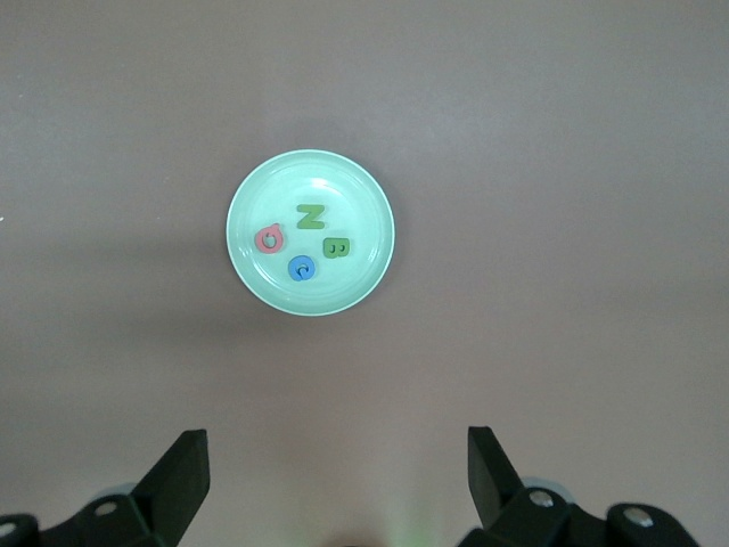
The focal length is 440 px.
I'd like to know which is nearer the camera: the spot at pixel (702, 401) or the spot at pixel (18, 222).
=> The spot at pixel (18, 222)
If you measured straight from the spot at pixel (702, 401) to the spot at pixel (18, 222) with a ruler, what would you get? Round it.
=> Approx. 94 centimetres
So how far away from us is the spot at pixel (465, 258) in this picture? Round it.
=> Approx. 57 centimetres
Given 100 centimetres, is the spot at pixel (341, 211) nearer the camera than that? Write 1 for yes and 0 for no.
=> 1
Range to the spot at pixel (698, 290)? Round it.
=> Approx. 60 centimetres
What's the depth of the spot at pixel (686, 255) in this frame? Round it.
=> Approx. 59 centimetres
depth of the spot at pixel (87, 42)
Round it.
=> Approx. 48 centimetres
